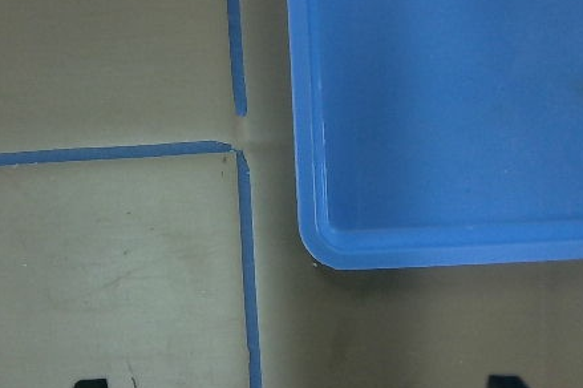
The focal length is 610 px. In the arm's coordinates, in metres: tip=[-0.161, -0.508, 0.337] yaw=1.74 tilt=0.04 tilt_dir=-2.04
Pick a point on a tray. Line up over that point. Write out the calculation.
Tray: at (303, 106)
Spot straight below the gripper: (281, 196)
Error right in the picture ≈ 0.017 m
Error up in the picture ≈ 0.074 m
Picture right, in the arm's axes = (cos(yaw), sin(yaw)) = (cos(1.74), sin(1.74)) = (-0.168, 0.986)
Picture up, in the arm's axes = (-sin(yaw), cos(yaw)) = (-0.986, -0.168)
Move = error right × picture right + error up × picture up = 0.017 × (-0.168, 0.986) + 0.074 × (-0.986, -0.168) = (-0.076, 0.004) m
New position = tip + move = (-0.161, -0.508) + (-0.076, 0.004) = (-0.237, -0.504) m
Length of the move = √((-0.076)² + 0.004²) = 0.076 m
Lined up before moving (within 0.02 m)? 0.076 ≥ 0.02, so no
